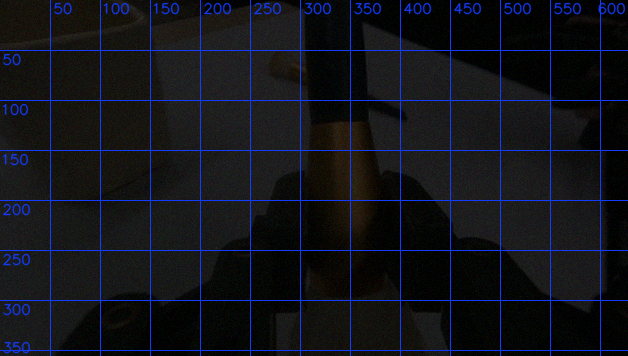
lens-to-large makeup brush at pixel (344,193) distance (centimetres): 8
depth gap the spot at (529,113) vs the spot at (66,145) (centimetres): 25
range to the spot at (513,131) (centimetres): 38
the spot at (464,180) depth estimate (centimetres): 30
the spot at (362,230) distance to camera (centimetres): 8
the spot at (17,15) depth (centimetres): 19
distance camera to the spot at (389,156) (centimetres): 31
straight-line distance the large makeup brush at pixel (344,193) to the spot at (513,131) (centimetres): 39
